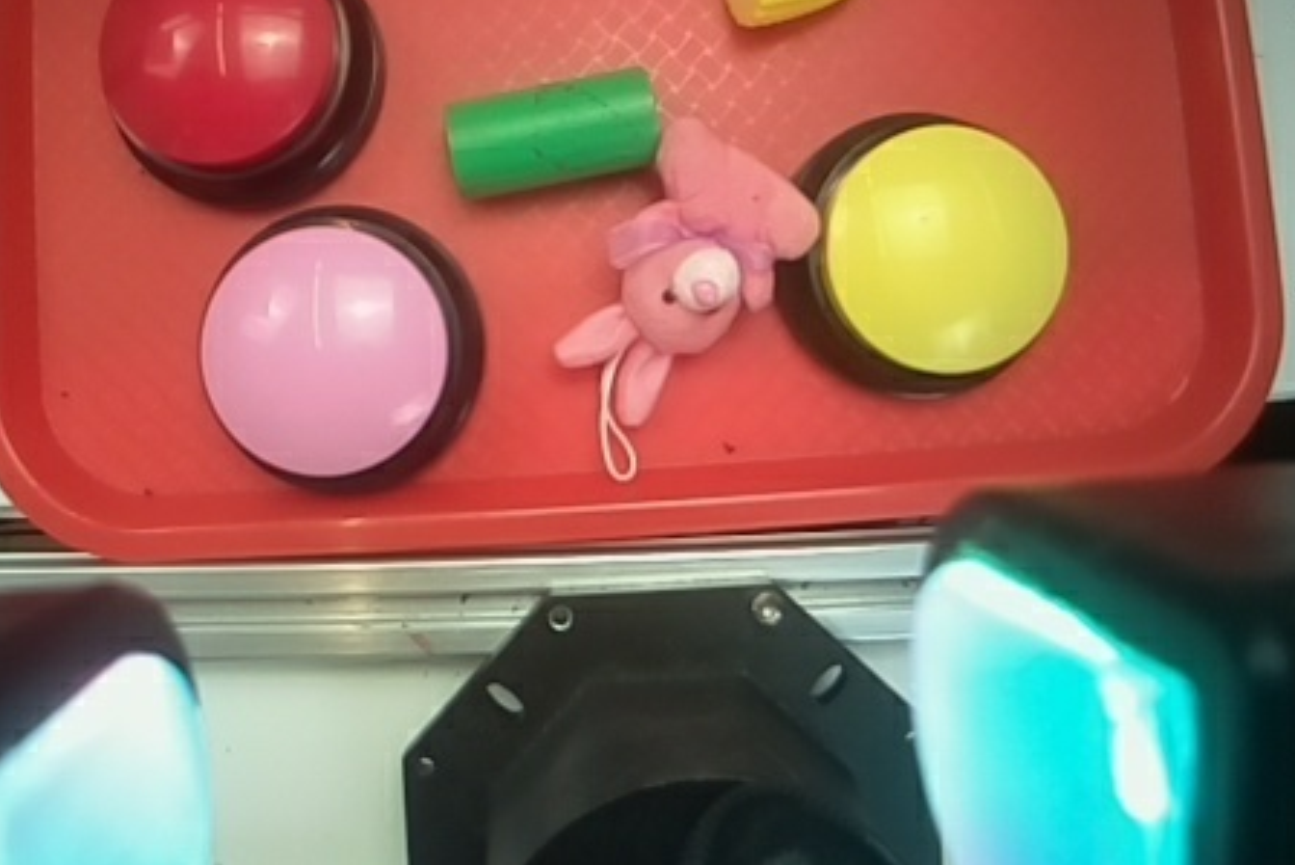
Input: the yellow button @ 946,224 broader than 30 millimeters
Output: yes
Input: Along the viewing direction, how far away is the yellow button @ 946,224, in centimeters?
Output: roughly 28 centimeters
